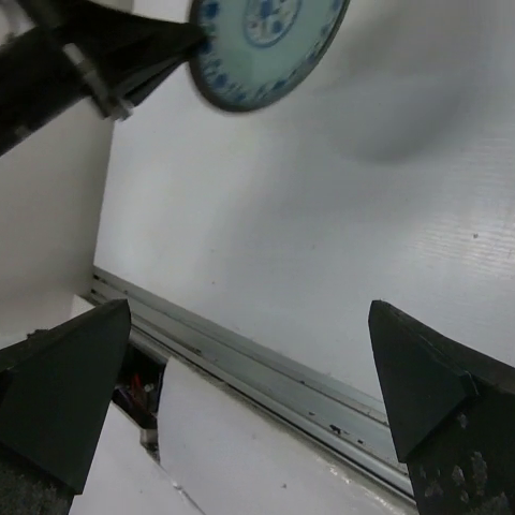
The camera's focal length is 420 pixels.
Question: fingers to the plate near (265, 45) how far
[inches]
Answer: 8.4

